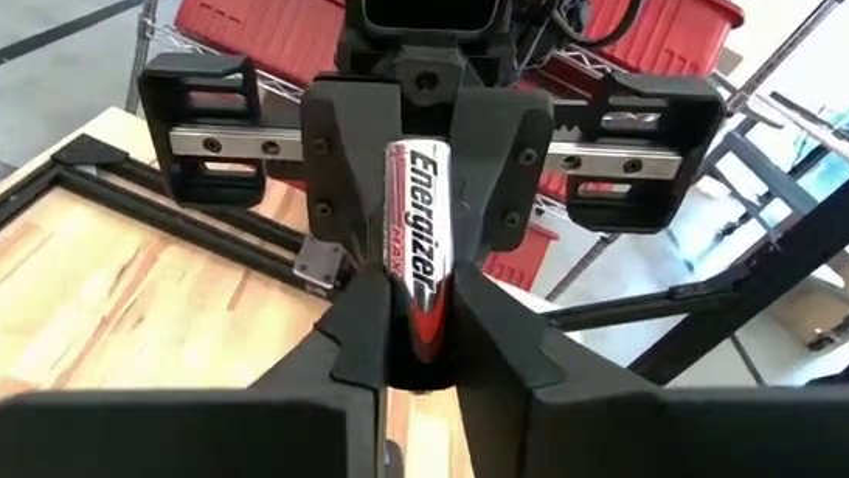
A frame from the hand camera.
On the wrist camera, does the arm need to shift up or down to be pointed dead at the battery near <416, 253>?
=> Up
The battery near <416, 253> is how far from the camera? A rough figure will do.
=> Roughly 10 cm
